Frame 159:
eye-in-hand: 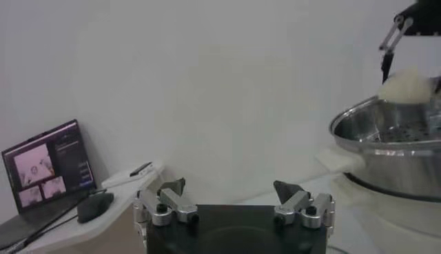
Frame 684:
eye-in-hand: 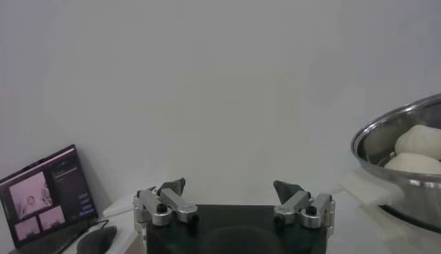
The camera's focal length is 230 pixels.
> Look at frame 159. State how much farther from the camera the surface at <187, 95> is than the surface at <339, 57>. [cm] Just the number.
9.7
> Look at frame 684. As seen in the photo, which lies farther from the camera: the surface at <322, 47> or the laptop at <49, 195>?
laptop at <49, 195>
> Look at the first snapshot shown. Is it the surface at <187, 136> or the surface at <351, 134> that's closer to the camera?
surface at <351, 134>
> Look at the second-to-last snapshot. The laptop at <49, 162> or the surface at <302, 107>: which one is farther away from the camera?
laptop at <49, 162>
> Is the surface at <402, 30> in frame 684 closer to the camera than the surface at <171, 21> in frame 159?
yep
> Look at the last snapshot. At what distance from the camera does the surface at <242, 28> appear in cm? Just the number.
61.0
